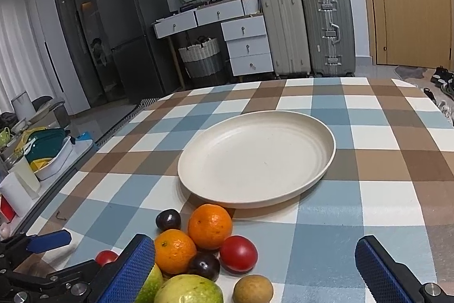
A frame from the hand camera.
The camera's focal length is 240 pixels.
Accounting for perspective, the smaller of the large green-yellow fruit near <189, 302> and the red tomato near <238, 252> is the red tomato.
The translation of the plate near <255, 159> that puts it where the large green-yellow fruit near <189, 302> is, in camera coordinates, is 4 cm to the left, 10 cm down and 18 cm back.
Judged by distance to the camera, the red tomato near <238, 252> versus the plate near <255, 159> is closer.
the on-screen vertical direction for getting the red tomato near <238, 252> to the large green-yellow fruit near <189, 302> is down
